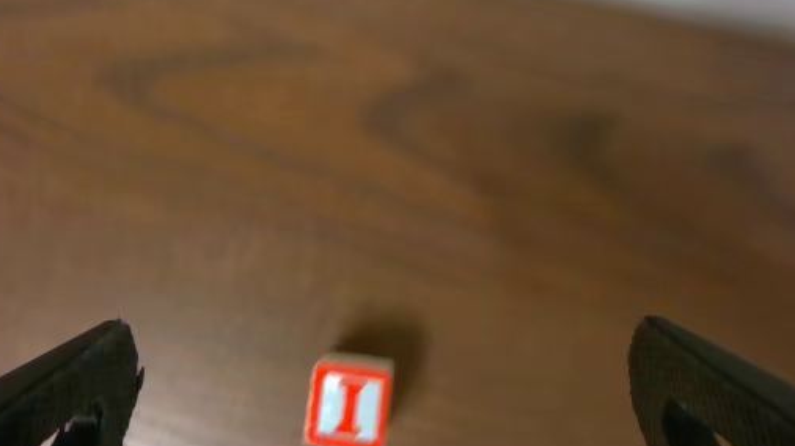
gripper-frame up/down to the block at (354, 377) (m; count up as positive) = -0.081
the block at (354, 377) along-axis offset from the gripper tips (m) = 0.073
